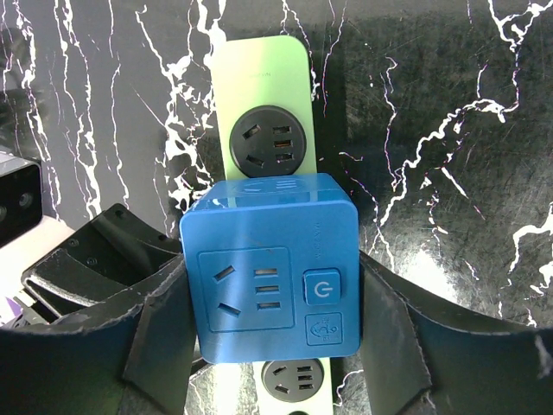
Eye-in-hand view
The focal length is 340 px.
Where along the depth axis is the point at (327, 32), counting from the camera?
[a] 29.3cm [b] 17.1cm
b
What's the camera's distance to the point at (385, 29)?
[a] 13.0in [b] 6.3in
b
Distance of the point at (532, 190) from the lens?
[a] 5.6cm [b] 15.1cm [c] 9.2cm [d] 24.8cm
b
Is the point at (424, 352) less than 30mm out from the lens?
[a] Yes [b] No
b
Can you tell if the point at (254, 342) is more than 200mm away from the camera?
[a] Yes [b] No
b
